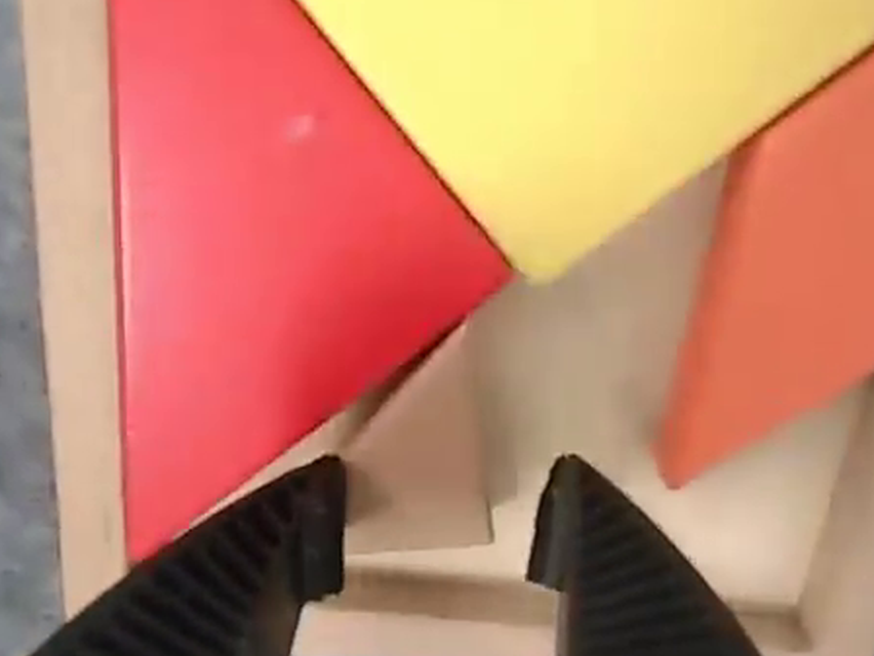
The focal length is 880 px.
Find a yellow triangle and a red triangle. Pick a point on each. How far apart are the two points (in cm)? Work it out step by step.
Yellow triangle: at (592, 32), depth ≈ 9.8 cm
Red triangle: at (242, 264), depth ≈ 10.8 cm
Difference in the image plane ≈ 4.8 cm
Depth difference = 10.8 - 9.8 = 1.0 cm
Distance = √(difference in the image plane² + depth difference²) = √(4.8² + 1.0²) = 4.9 cm
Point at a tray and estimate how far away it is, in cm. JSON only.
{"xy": [67, 264], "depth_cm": 11.0}
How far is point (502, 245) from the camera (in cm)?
10.7
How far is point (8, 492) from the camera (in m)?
0.132
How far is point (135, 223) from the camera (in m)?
0.107
